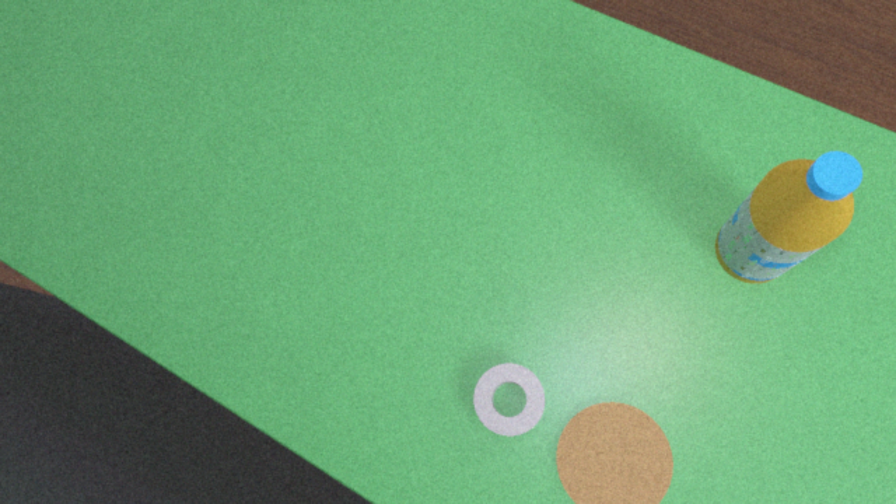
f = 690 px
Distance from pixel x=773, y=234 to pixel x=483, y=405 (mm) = 284 millimetres
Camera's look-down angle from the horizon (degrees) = 74°
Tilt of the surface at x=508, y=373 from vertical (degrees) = 90°
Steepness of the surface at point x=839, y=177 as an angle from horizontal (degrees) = 0°
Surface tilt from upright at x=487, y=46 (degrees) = 90°
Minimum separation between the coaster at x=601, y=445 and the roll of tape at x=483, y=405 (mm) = 23 millimetres
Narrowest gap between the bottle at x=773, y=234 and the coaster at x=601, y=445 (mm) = 151 millimetres
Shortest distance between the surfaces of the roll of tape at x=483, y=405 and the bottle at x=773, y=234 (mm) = 202 millimetres
